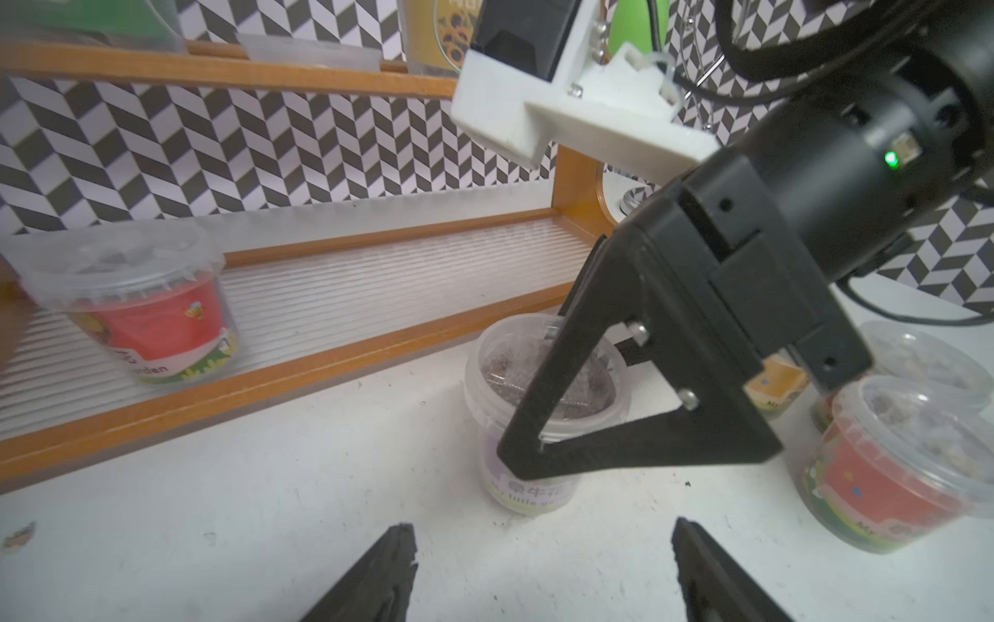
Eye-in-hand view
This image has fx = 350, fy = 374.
What's the along-axis gap between the gripper tips and the container at pixel <512, 346>?
(A) 0.026 meters
(B) 0.154 meters
(C) 0.047 meters
(D) 0.085 meters
=> (D) 0.085 meters
State the lateral offset of the container at pixel <512, 346> with respect to the gripper tips.
=> 0.007 meters to the left.
